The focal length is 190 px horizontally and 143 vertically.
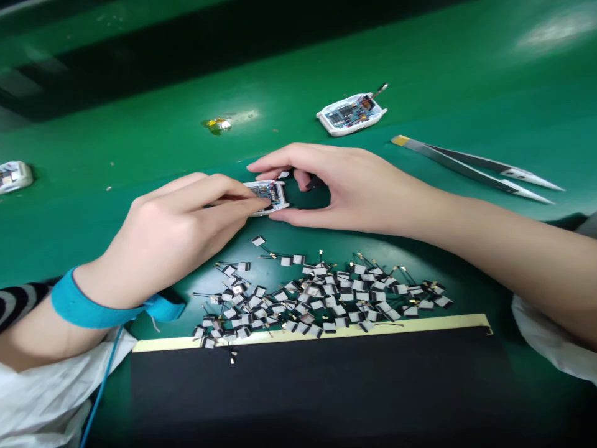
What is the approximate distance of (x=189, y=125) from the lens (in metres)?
0.181

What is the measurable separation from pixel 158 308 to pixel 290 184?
167mm

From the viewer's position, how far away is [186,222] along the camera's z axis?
8.5 cm

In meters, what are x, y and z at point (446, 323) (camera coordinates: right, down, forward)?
(0.100, 0.091, 0.151)

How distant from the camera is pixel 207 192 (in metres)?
0.102

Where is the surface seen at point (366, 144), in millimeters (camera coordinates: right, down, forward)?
(59, -93, 186)

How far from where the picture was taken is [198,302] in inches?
5.76

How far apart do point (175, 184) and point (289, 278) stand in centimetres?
12.2

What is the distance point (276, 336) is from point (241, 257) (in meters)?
0.081

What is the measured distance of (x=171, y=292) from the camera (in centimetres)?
14.2

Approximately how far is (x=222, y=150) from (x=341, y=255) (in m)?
0.171

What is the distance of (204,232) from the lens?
91 mm

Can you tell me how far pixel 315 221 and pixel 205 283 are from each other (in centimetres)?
11.3

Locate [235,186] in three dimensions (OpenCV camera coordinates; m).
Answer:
(-0.040, -0.031, 0.118)

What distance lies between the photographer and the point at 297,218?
0.143m

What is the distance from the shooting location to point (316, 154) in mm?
117

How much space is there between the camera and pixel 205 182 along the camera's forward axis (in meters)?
0.103
